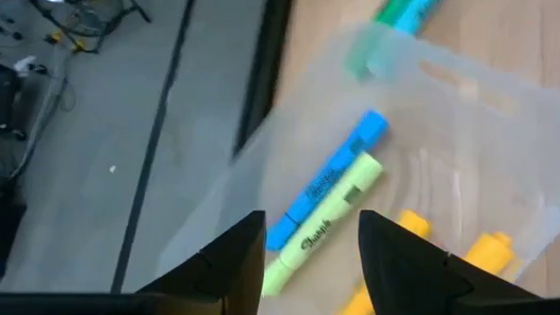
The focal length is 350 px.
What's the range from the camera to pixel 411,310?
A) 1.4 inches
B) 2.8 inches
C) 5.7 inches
B)
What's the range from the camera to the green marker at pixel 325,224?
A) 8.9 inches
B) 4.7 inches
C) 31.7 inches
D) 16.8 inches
A)
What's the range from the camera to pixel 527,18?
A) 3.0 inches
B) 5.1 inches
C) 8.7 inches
C)
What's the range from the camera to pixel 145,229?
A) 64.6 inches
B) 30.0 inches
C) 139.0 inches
A)
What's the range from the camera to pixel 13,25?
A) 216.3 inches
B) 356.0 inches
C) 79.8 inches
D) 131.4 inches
D)
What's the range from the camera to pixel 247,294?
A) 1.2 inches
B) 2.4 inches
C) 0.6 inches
B)
